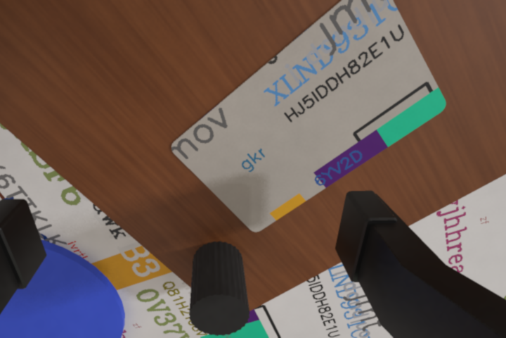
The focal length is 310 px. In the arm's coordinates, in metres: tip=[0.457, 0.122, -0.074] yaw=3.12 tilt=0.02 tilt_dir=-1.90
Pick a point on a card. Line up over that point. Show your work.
Card: at (313, 113)
Going straight down, the gripper lands at: (192, 185)
Error right in the image ≈ 0.044 m
Error up in the image ≈ 0.029 m
Image right, in the arm's axes = (cos(yaw), sin(yaw)) = (cos(3.12), sin(3.12)) = (-1.000, 0.022)
Image up, in the arm's axes = (-sin(yaw), cos(yaw)) = (-0.022, -1.000)
Move = error right · image right + error up · image up = 0.044 · (-1.000, 0.022) + 0.029 · (-0.022, -1.000) = (-0.045, -0.028) m
Goal = tip + move = (0.457, 0.122) + (-0.045, -0.028) = (0.412, 0.094) m
Length of the move = √((-0.045)² + (-0.028)²) = 0.053 m
Lined up before moving (within 0.02 m)? 0.053 ≥ 0.02, so no
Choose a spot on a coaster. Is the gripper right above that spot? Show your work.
Coaster: at (62, 302)
Going straight down, the gripper lands at: (192, 185)
Error right in the image ≈ -0.066 m
Error up in the image ≈ -0.060 m
Image right, in the arm's axes = (cos(yaw), sin(yaw)) = (cos(3.12), sin(3.12)) = (-1.000, 0.022)
Image up, in the arm's axes = (-sin(yaw), cos(yaw)) = (-0.022, -1.000)
Move = error right · image right + error up · image up = -0.066 · (-1.000, 0.022) + (-0.060) · (-0.022, -1.000) = (0.067, 0.059) m
Goal = tip + move = (0.457, 0.122) + (0.067, 0.059) = (0.524, 0.181) m
Length of the move = √(0.067² + 0.059²) = 0.089 m
Lined up (within 0.02 m)? 0.089 ≥ 0.02, so no
